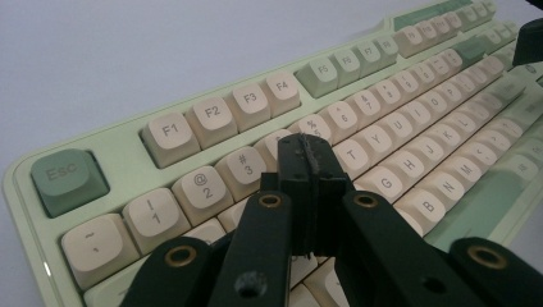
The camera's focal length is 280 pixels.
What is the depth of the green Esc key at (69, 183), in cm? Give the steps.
Actual span ~ 1.9 cm
Edges: (55, 152), (79, 205)
Span in pixels = sqrt((79 - 55)**2 + (205 - 152)**2) = 58 px
Distance = focal length * actual span / span in pixels = 280 * 1.9 / 58 = 9.2 cm
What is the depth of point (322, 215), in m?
0.079
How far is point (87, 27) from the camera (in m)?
0.181
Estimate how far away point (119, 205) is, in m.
0.099
